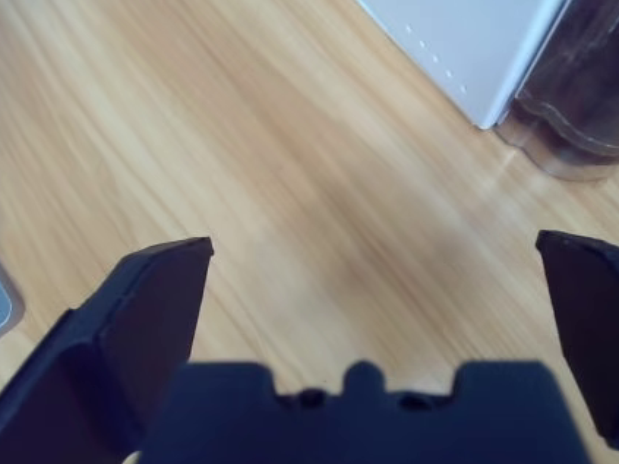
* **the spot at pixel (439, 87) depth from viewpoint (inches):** 10
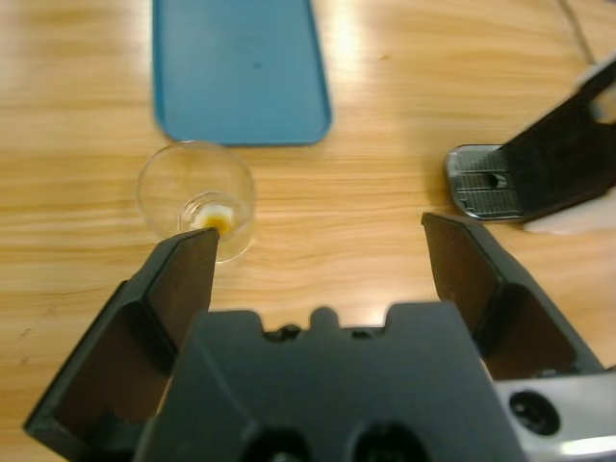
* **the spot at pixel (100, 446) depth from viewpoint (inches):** 2
